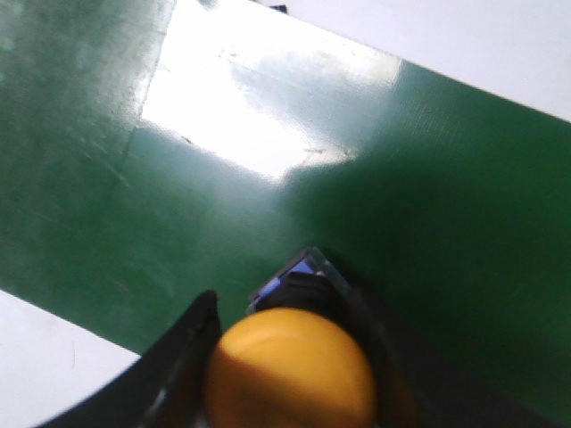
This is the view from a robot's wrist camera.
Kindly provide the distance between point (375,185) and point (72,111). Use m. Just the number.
0.126
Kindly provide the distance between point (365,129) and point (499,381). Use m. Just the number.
0.108
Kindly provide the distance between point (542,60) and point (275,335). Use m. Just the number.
0.216
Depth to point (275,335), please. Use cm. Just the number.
8.8
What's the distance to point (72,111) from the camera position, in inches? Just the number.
7.2
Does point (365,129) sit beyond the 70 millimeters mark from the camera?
Yep
